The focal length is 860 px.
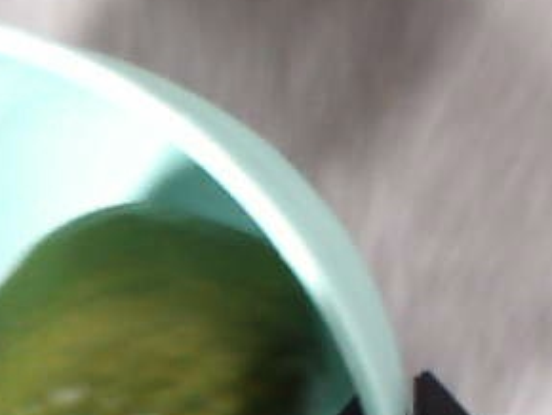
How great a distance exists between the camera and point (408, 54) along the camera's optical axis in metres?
0.161

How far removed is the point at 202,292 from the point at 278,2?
66 mm

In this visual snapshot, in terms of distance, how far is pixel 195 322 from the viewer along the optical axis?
0.123 meters

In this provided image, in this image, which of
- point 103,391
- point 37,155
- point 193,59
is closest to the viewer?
point 103,391

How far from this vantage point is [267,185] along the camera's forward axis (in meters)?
0.113

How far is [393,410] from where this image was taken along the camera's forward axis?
0.329 ft

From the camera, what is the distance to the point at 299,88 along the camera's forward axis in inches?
6.65

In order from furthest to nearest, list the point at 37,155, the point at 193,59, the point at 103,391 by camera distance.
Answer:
the point at 193,59 → the point at 37,155 → the point at 103,391

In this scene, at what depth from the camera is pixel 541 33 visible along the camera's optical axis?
15.2 centimetres

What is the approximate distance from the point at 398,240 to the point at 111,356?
0.068 meters

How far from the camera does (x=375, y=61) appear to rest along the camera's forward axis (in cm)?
16.3

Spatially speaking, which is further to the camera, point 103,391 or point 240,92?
point 240,92

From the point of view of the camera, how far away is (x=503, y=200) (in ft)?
0.526

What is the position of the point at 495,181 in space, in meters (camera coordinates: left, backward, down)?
(-0.042, -0.160, -0.005)

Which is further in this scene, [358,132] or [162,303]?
[358,132]

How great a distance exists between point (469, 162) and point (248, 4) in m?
0.053

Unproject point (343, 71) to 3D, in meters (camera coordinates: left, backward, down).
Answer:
(-0.013, -0.165, -0.026)

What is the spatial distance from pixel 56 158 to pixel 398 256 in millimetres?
66

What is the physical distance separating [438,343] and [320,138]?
48 mm

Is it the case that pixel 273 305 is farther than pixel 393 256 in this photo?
No

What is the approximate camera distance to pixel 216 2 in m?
0.171

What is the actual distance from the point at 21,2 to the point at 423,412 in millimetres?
124

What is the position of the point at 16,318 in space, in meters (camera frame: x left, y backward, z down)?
(0.036, -0.129, 0.016)
